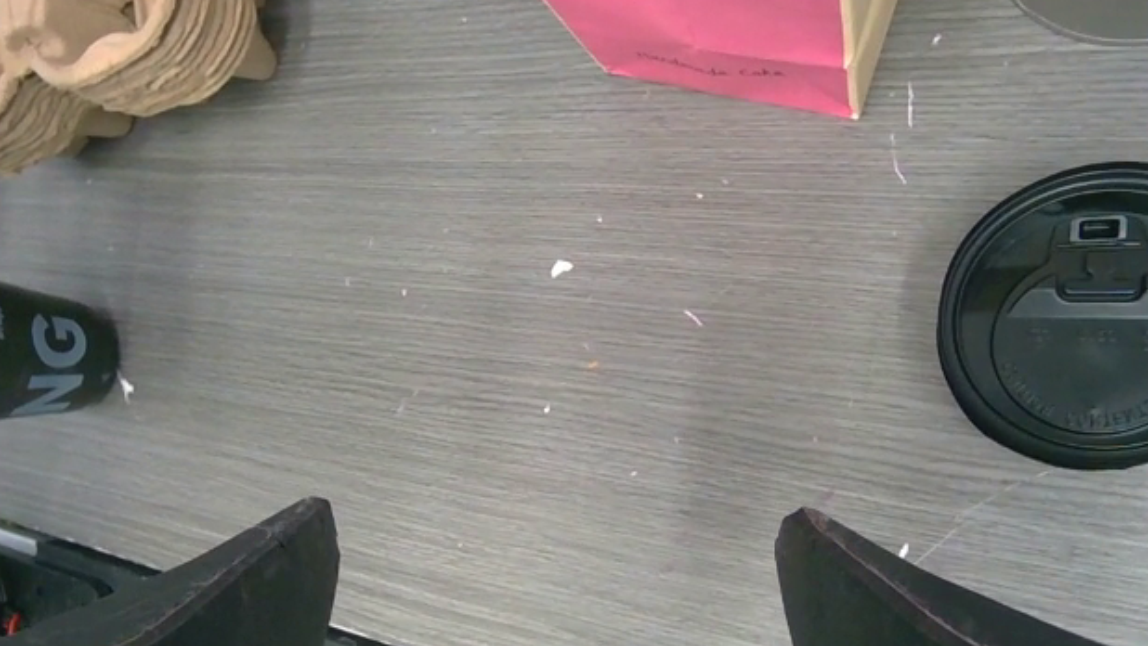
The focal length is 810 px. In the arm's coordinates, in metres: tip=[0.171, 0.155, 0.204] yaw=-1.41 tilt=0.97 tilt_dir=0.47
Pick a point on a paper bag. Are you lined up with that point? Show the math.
Paper bag: at (747, 36)
Spot straight below the gripper: (755, 487)
Offset right in the picture ≈ 0.012 m
Offset up in the picture ≈ 0.150 m
Picture right, in the arm's axes = (cos(yaw), sin(yaw)) = (cos(-1.41), sin(-1.41)) = (0.160, -0.987)
Picture up, in the arm's axes = (-sin(yaw), cos(yaw)) = (0.987, 0.160)
Move = offset right · picture right + offset up · picture up = 0.012 · (0.160, -0.987) + 0.150 · (0.987, 0.160) = (0.150, 0.012) m
New position = tip + move = (0.171, 0.155) + (0.150, 0.012) = (0.321, 0.167) m
Length of the move = √(0.150² + 0.012²) = 0.150 m
Lined up (within 0.02 m)? 0.150 ≥ 0.02, so no
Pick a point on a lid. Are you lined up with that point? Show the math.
Lid: at (1121, 310)
Spot straight below the gripper: (755, 487)
Offset right in the picture ≈ 0.121 m
Offset up in the picture ≈ 0.058 m
Picture right, in the arm's axes = (cos(yaw), sin(yaw)) = (cos(-1.41), sin(-1.41)) = (0.160, -0.987)
Picture up, in the arm's axes = (-sin(yaw), cos(yaw)) = (0.987, 0.160)
Move = offset right · picture right + offset up · picture up = 0.121 · (0.160, -0.987) + 0.058 · (0.987, 0.160) = (0.077, -0.110) m
New position = tip + move = (0.171, 0.155) + (0.077, -0.110) = (0.248, 0.045) m
Length of the move = √(0.077² + (-0.110)²) = 0.134 m
Lined up (within 0.02 m)? 0.134 ≥ 0.02, so no
